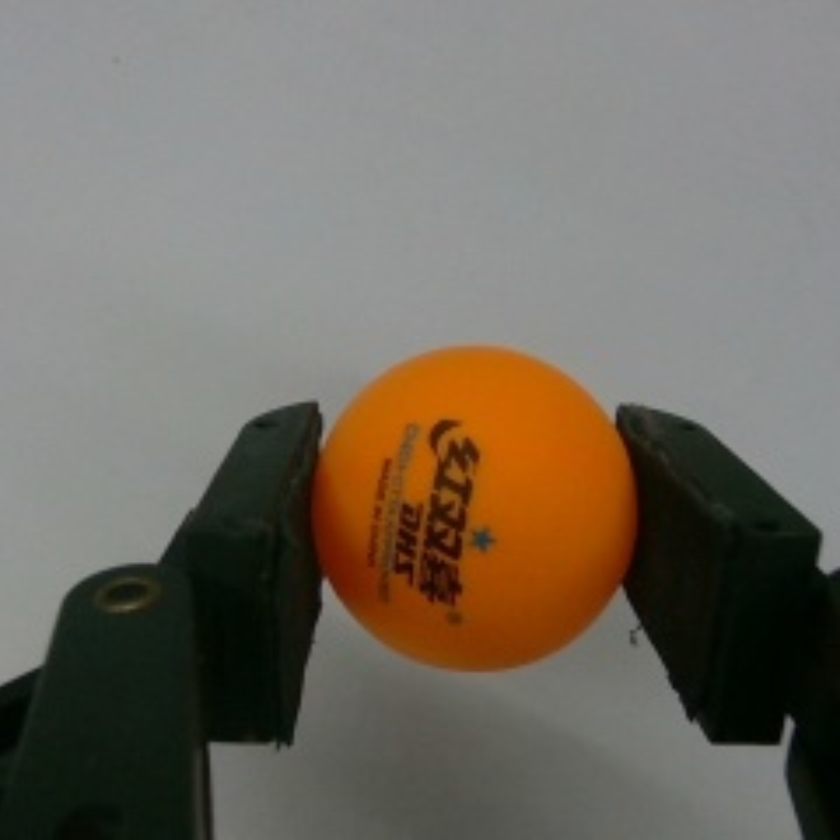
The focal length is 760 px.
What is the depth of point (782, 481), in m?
0.175
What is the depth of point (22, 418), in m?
0.168
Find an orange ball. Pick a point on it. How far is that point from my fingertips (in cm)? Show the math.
Where the fingertips would meet: pixel (465, 463), depth ≈ 11.2 cm
Orange ball: pixel (474, 498), depth ≈ 6.7 cm
Forward = object depth − fingertip depth = 6.7 − 11.2 = -4.5 cm
Right of the fingertips ≈ -0.3 cm
Down from the fingertips ≈ 0.1 cm
Distance = √(forward² + right² + down²) = √((-4.5)² + (-0.3)² + 0.1²) = 4.5 cm
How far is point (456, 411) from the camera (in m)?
0.070
